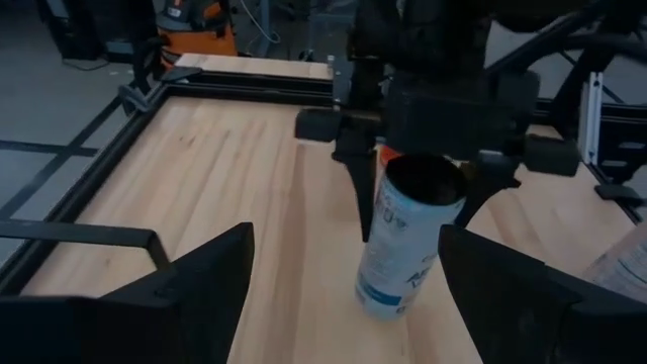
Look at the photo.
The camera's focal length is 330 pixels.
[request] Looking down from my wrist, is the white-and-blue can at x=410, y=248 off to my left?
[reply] No
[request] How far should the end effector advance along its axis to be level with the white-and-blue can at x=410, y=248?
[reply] Close to 4.2 inches.
